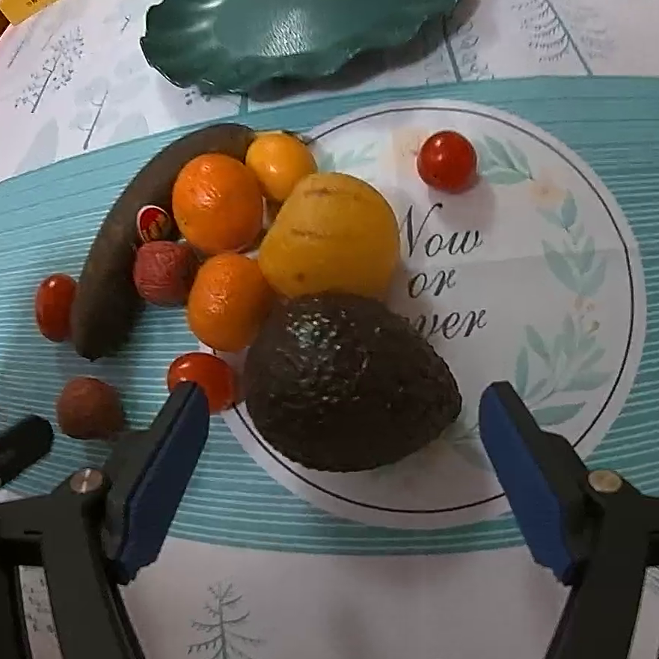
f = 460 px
Based on the image, is the dark bumpy avocado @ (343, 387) less than 4 cm across?
A. Yes
B. No
B.

When the dark bumpy avocado is moved over to the tangerine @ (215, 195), does it end up farther from the camera or closer to it?
A. farther
B. closer
A.

Which direction, right or left, would a robot push the tangerine to get it to the dark bumpy avocado?
A. left
B. right
B.

Up or down: where is the tangerine in the image relative to the dark bumpy avocado?
A. down
B. up
B.

